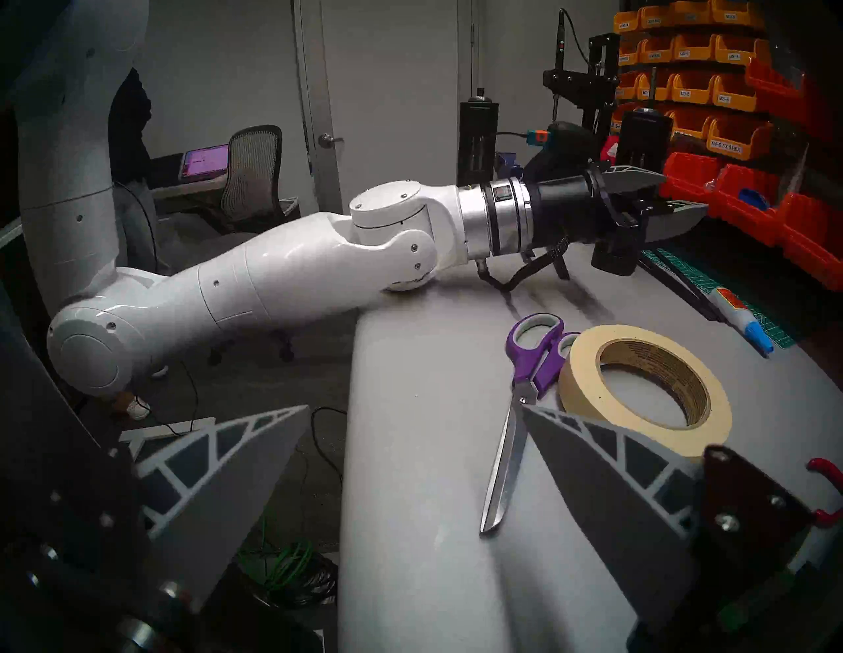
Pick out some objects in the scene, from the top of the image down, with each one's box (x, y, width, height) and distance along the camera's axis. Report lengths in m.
white door: [297, 0, 174, 212], 1.855 m
orange plastic bin: [638, 37, 34, 27], 0.462 m
orange plastic bin: [636, 69, 38, 32], 0.484 m
orange plastic bin: [615, 71, 25, 29], 0.571 m
mesh office chair: [220, 125, 78, 108], 1.522 m
red plastic bin: [660, 152, 61, 51], 0.405 m
purple-handled scissors: [480, 313, 99, 222], 0.243 m
masking tape roll: [558, 325, 174, 132], 0.186 m

